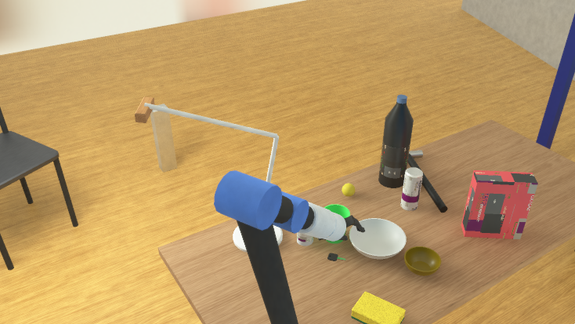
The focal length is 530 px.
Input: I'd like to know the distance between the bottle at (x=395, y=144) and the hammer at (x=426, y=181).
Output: 0.6 ft.
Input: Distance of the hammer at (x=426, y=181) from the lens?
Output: 5.6 ft.
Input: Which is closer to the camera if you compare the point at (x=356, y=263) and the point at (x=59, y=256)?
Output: The point at (x=356, y=263).
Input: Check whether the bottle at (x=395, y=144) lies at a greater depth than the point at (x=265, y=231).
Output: Yes.
